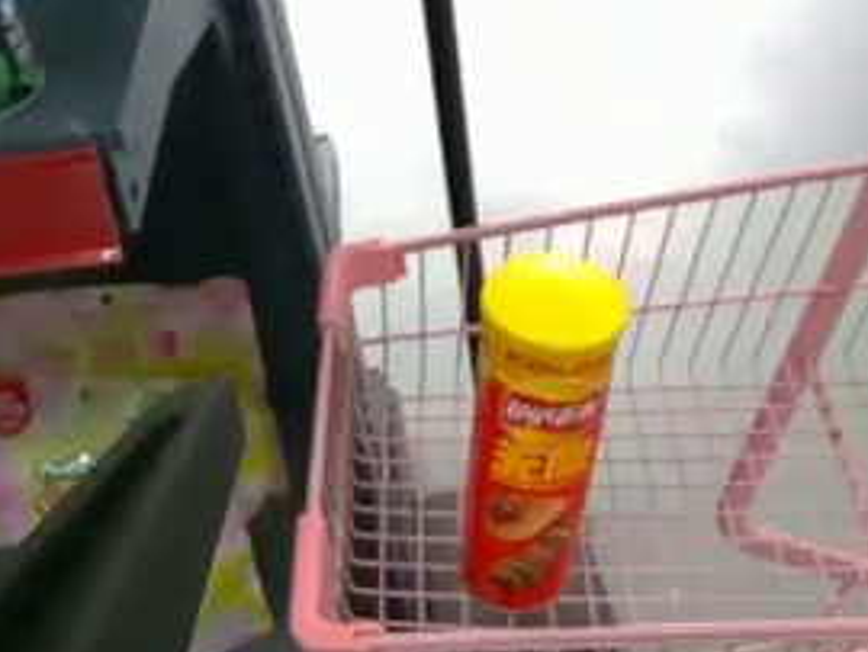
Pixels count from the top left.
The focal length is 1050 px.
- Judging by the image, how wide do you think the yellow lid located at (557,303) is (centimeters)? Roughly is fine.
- 7 centimeters
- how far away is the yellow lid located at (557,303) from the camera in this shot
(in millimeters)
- 484 millimeters
